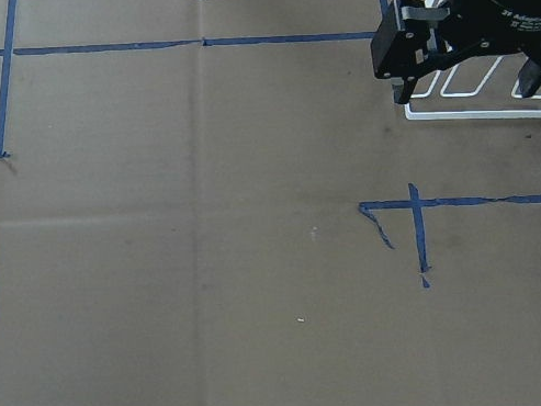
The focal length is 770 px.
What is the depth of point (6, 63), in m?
0.988
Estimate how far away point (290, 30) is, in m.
0.985
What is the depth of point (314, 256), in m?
0.853
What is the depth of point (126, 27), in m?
0.997
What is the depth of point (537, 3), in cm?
42.1
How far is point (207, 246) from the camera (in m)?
0.866
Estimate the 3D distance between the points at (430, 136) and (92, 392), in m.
0.491
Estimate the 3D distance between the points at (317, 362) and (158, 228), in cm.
23.2
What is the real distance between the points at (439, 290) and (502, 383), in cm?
11.3
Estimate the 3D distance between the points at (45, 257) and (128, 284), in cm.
10.2
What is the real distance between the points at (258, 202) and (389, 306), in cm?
18.6
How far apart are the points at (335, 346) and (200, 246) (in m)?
0.184
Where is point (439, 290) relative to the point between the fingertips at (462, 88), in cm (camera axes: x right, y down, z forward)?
6.7, 17.4, 25.3
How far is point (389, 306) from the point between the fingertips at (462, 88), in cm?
31.4
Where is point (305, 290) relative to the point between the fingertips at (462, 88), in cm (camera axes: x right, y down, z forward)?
-7.7, 17.5, 26.2
